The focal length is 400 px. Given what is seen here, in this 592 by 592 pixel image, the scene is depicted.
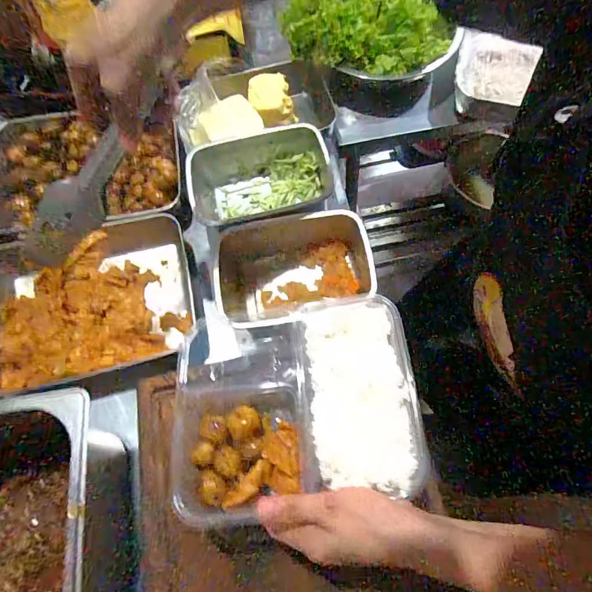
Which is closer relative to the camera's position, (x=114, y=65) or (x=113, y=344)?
(x=113, y=344)

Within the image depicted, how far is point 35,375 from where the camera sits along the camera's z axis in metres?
0.496

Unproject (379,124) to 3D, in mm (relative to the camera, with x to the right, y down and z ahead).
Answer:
(139, -282, 633)

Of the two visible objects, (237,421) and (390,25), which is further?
(390,25)

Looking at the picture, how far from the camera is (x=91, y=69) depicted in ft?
2.178

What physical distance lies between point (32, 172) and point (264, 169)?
1.114ft

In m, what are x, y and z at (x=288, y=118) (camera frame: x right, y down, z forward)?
(-0.009, -0.278, 0.617)

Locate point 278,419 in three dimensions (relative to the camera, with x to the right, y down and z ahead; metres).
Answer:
(-0.014, 0.116, 0.386)

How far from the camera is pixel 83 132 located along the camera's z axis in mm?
653

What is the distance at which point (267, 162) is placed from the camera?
588mm

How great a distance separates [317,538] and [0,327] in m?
0.463

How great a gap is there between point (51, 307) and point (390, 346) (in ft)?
1.439

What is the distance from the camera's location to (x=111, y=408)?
1.660 ft

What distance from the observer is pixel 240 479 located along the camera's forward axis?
36.7cm

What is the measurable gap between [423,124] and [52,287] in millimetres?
590

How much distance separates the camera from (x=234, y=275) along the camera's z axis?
54.6 centimetres

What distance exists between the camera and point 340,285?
52.8 centimetres

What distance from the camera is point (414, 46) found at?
57.1 centimetres

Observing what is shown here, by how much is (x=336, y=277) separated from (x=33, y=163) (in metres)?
0.483

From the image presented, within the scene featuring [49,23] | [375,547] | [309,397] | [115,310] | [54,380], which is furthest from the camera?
[49,23]

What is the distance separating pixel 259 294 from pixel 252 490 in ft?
0.848

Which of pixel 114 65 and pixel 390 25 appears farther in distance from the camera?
pixel 114 65

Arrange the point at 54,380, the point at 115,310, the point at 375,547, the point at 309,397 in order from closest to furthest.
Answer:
the point at 375,547, the point at 309,397, the point at 54,380, the point at 115,310
